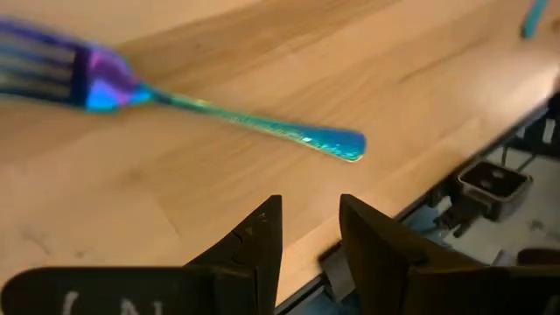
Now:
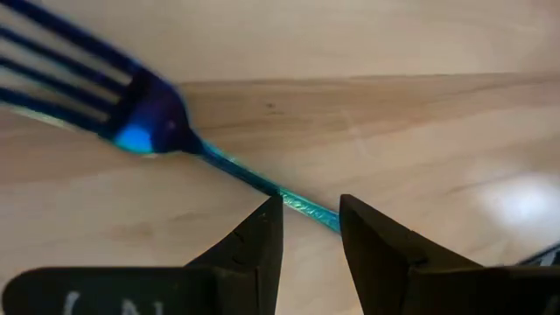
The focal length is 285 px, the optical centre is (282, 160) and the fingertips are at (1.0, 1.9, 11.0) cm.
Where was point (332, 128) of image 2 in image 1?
[261, 50]
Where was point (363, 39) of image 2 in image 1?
out of view
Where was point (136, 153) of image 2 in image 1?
[105, 113]
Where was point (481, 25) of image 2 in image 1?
out of view
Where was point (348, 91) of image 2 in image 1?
[264, 14]
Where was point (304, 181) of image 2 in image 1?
[256, 102]
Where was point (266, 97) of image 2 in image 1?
[193, 39]
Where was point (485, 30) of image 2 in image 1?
out of view
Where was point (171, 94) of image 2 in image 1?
[115, 57]
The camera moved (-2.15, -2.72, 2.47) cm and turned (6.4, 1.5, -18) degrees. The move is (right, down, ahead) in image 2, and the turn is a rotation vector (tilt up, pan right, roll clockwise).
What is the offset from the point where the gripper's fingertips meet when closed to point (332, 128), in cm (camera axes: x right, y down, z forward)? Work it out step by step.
In image 1: (261, 50)
Lens distortion: small
Without the rotation = (261, 50) rotated by (-6.4, -1.5, 18) degrees = (283, 82)
Parallax in x = 283 - 332 = -49 px
Pixels from centre = 283 - 282 = 1 px
Depth = (focal length * move right - pixels from centre * move ahead) / parallax = (285 * (-2.15) - 1 * 2.47) / (-49) = (-612.75 - 2.47) / (-49) = -615.22 / (-49) = 12.6 cm
Right of the camera = (x - centre x) * depth / focal length = (332 - 282) * 12.6 / 285 = 2.2 cm
Down from the camera = (y - centre y) * depth / focal length = (128 - 160) * 12.6 / 285 = -1.4 cm
From the fingertips = (right, down, depth) - fingertips = (2.2, -1.4, 12.6) - (1.0, 1.9, 11.0) = (1.2, -3.3, 1.6) cm
Would closing now pinch that exact spot? no
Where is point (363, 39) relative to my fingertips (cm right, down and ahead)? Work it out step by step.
In image 1: out of view, so can't triangulate
Depth by eye: about 11.7 cm
Right of the camera = (x - centre x) * depth / focal length = (363 - 282) * 11.7 / 285 = 3.3 cm
Down from the camera = (y - centre y) * depth / focal length = (39 - 160) * 11.7 / 285 = -5.0 cm
From the fingertips = (right, down, depth) - fingertips = (3.3, -5.0, 11.7) - (1.0, 1.9, 11.0) = (2.3, -6.9, 0.7) cm
Would closing now pinch that exact spot? no
